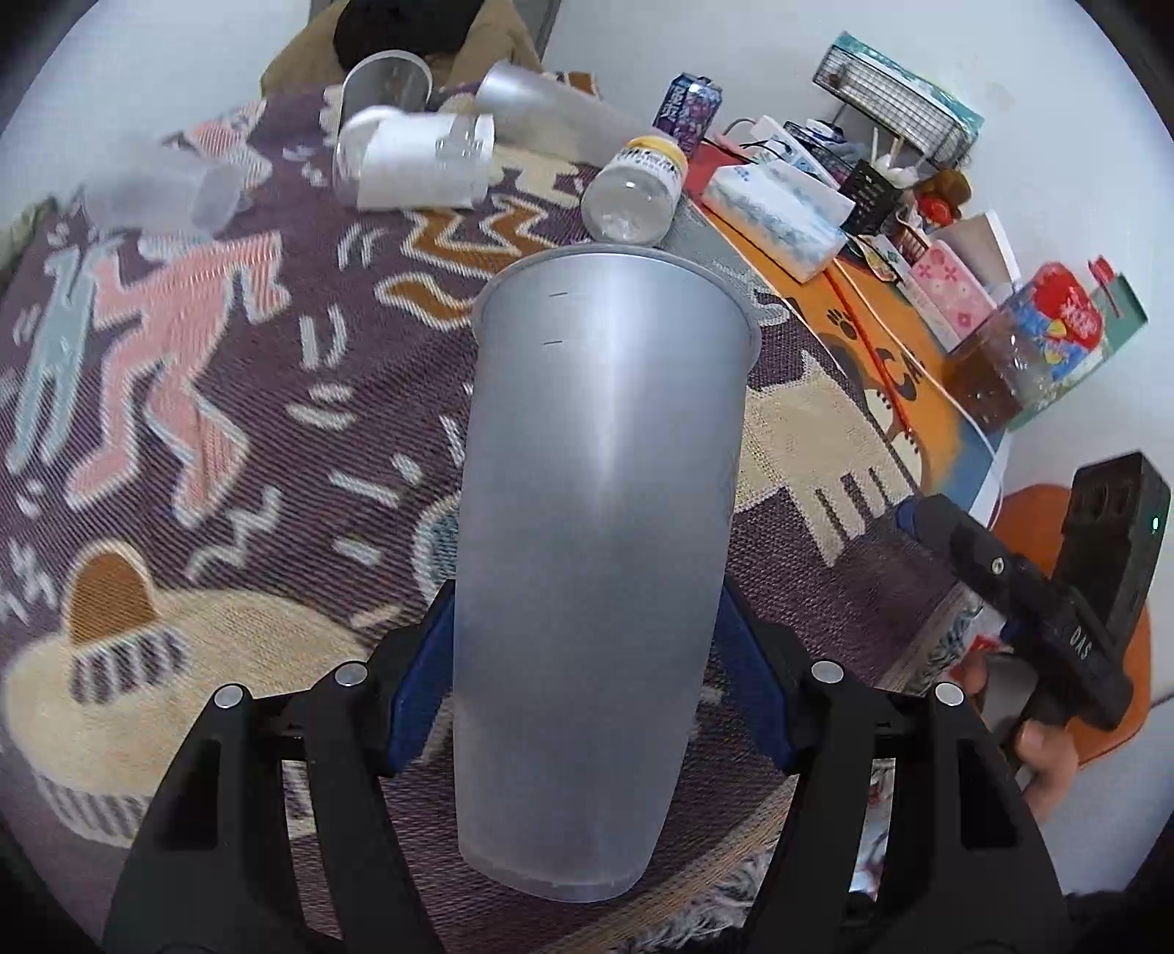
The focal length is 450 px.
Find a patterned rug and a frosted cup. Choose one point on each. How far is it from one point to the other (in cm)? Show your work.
Patterned rug: pixel (234, 425), depth ~ 15.8 cm
Frosted cup: pixel (617, 356), depth ~ 9.1 cm
Offset in the image plane ~ 16.7 cm
Depth offset = 15.8 - 9.1 = 6.7 cm
Straight-line distance = sqrt(offset in the image plane**2 + depth offset**2) = sqrt(16.7**2 + 6.7**2) = 18.0 cm
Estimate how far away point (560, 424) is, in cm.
9.0
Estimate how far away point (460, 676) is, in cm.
9.4
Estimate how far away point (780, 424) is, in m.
0.26
